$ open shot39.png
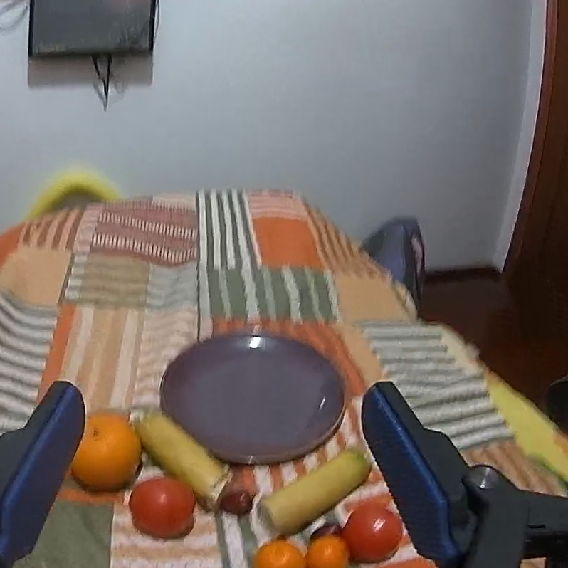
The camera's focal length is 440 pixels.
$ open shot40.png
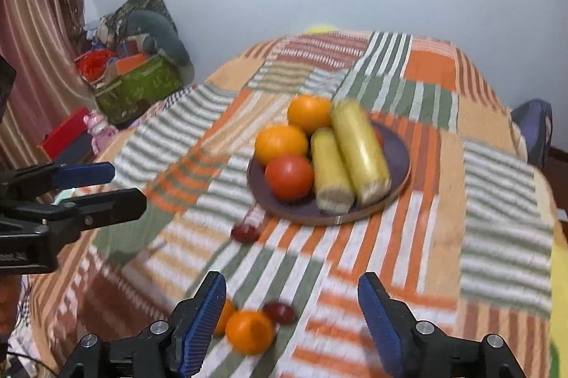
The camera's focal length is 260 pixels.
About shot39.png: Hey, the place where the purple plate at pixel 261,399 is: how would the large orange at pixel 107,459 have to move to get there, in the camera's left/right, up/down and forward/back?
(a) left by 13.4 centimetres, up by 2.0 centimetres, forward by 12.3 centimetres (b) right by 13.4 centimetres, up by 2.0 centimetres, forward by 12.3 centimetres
b
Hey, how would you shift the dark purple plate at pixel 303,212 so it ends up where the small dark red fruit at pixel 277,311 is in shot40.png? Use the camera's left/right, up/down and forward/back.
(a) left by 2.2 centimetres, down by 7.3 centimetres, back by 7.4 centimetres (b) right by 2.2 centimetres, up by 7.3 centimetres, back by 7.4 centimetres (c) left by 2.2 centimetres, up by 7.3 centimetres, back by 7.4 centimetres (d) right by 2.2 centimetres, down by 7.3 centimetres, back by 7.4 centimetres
a
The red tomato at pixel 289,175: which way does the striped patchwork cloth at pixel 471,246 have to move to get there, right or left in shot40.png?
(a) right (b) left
b
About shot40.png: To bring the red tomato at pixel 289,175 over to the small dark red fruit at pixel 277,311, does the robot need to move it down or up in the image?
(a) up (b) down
b
